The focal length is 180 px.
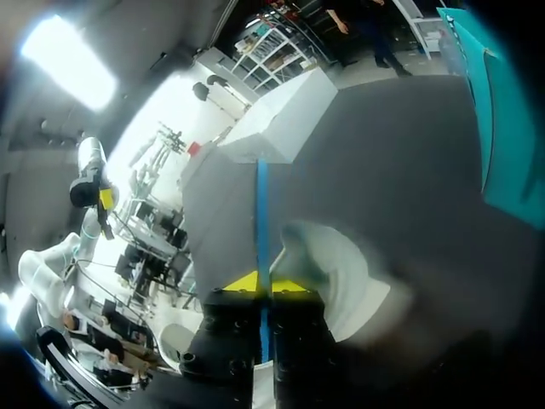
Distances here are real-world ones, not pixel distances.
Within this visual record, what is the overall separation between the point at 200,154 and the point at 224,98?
2878mm

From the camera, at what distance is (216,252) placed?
0.440m

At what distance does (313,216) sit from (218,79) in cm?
508.5

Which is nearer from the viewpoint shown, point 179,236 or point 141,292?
point 179,236

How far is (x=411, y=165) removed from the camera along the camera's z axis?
0.174 meters

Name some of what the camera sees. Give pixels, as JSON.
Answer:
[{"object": "sneaker", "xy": [336, 273]}, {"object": "insole", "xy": [262, 214]}]

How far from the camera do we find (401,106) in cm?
22.2

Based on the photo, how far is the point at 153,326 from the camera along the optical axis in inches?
102.72

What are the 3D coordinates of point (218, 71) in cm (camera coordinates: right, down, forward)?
(-135.1, -374.1, 380.5)

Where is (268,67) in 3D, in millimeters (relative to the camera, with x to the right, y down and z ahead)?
(29, -3088, 3134)

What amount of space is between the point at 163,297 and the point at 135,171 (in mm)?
2963

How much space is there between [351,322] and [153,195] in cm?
452.4

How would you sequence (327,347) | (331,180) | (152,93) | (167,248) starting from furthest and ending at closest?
(152,93)
(167,248)
(331,180)
(327,347)

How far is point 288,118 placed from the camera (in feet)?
1.198

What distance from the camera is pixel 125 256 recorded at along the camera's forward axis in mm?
3434

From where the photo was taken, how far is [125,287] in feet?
11.563

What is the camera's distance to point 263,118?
410mm

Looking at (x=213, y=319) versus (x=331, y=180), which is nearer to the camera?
(x=213, y=319)
